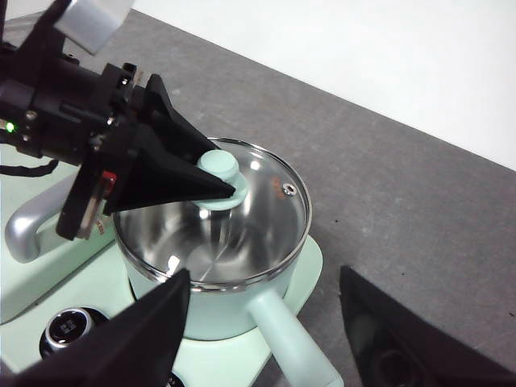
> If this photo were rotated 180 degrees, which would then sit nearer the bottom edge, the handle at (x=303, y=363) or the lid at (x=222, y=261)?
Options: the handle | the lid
the lid
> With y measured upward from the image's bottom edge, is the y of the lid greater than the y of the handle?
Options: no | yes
yes
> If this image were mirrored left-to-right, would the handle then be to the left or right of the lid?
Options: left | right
left
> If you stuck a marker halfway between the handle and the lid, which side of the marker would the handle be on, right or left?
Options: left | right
right
